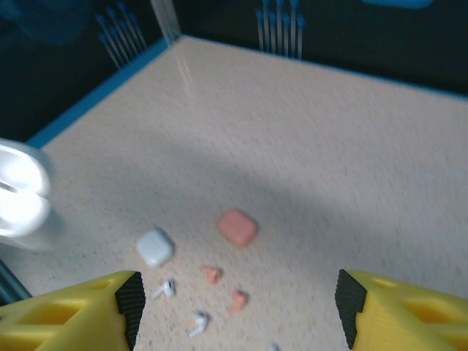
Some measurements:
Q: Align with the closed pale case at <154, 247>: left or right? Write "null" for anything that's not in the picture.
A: left
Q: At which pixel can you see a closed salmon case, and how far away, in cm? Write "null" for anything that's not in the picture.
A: <237, 227>, 42.9 centimeters
